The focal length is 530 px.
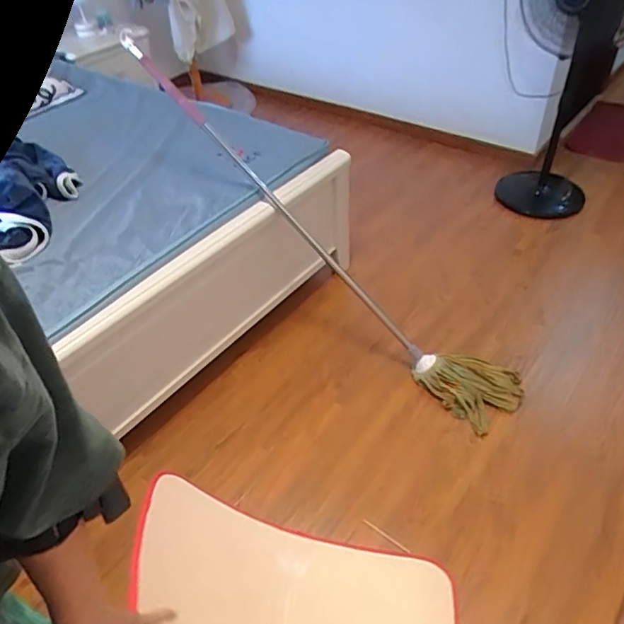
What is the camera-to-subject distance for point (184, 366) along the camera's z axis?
169.8 cm

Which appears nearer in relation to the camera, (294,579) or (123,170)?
(294,579)

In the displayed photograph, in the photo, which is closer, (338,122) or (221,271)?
(221,271)

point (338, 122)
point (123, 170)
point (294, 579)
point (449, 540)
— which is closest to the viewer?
point (294, 579)

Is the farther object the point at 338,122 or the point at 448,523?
the point at 338,122

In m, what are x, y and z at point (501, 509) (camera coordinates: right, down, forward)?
(0.479, 0.501, 1.338)

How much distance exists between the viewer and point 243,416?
1.574 meters

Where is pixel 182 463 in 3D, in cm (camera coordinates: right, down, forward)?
(-36.6, 42.6, 148.9)

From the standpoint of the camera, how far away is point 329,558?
4.078ft

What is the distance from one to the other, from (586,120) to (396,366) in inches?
68.05

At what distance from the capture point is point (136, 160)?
1.804m

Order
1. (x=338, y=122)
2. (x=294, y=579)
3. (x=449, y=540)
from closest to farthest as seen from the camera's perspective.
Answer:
(x=294, y=579)
(x=449, y=540)
(x=338, y=122)

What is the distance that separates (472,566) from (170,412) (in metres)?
0.955

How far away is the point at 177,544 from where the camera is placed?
108.4cm

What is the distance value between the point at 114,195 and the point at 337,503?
1.146 metres

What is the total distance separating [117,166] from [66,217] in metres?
0.321

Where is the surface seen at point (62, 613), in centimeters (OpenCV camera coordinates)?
(-23.5, 28.4, 49.7)

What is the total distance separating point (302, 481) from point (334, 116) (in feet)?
6.490

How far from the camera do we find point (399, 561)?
1.248m

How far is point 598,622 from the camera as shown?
1.153m

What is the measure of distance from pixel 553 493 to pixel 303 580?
0.676 m

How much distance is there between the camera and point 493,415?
4.861 feet

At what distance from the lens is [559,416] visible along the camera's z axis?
1.455 m
